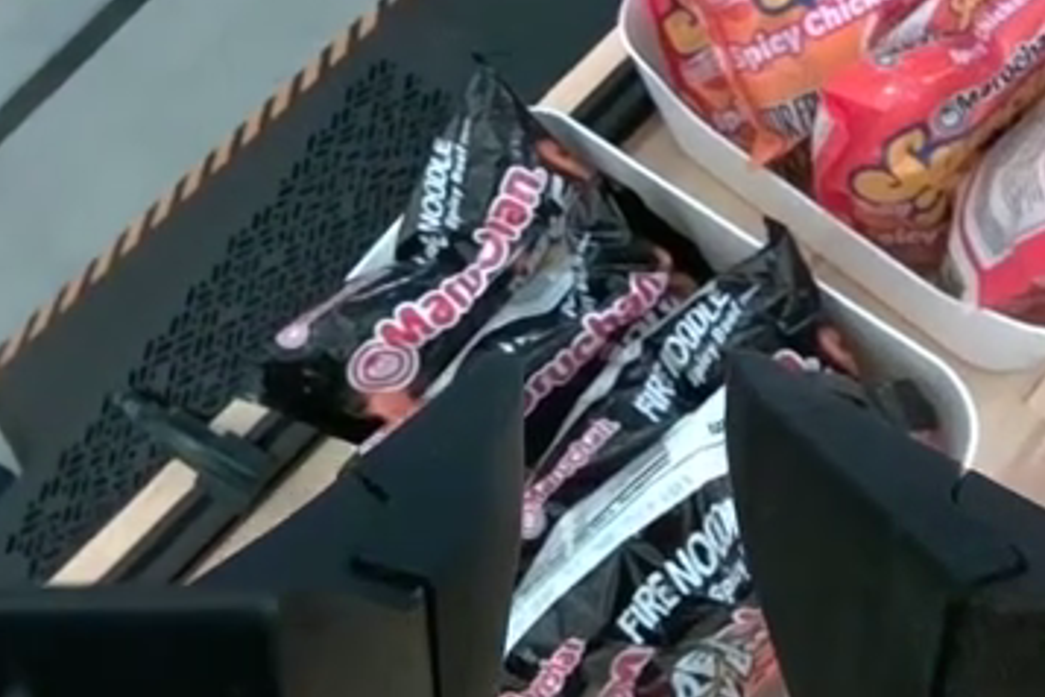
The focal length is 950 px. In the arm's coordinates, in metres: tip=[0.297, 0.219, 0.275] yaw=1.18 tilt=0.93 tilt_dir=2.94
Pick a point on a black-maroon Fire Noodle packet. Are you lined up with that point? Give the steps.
Black-maroon Fire Noodle packet: at (358, 358)
Going straight down, the gripper lands at: (721, 614)
Offset right in the picture ≈ -0.111 m
Offset up in the picture ≈ 0.089 m
Picture right, in the arm's axes = (cos(yaw), sin(yaw)) = (cos(1.18), sin(1.18)) = (0.381, 0.925)
Picture up, in the arm's axes = (-sin(yaw), cos(yaw)) = (-0.925, 0.381)
Move = offset right × picture right + offset up × picture up = -0.111 × (0.381, 0.925) + 0.089 × (-0.925, 0.381) = (-0.125, -0.069) m
Goal = tip + move = (0.297, 0.219) + (-0.125, -0.069) = (0.172, 0.150) m
Length of the move = √((-0.125)² + (-0.069)²) = 0.143 m
Lined up (within 0.02 m)? 0.143 ≥ 0.02, so no
